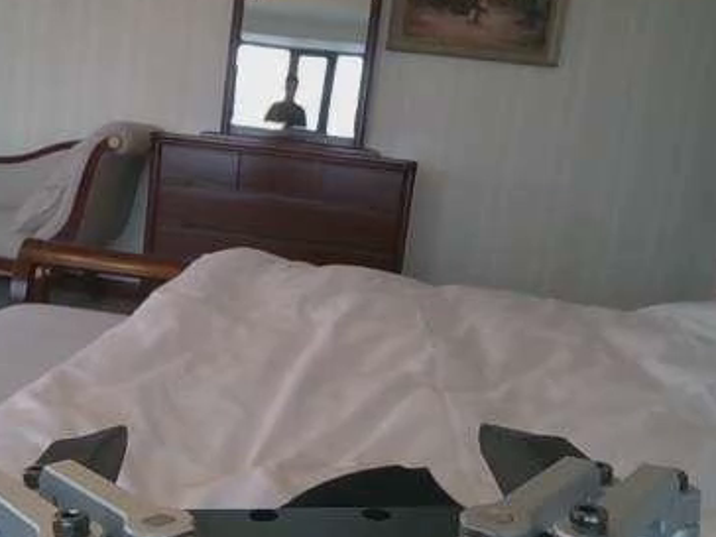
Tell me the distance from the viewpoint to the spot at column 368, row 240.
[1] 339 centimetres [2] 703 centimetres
[1]
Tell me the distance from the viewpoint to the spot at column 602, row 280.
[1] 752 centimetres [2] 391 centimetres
[2]
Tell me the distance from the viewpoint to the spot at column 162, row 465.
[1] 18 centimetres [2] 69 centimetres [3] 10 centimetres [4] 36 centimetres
[2]
